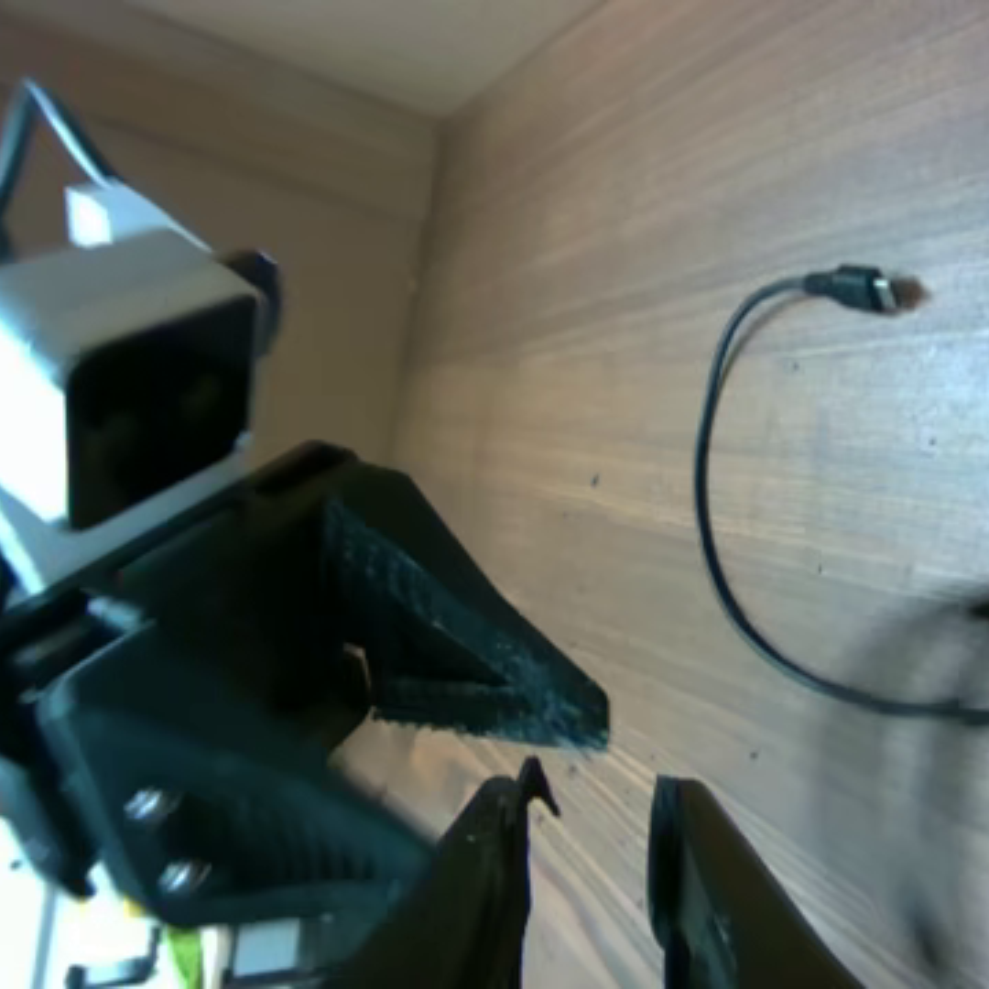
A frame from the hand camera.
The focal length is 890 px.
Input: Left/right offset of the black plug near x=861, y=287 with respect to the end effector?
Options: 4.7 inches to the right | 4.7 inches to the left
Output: 4.7 inches to the right
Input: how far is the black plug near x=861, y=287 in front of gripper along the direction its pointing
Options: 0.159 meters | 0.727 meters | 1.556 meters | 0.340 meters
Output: 0.340 meters
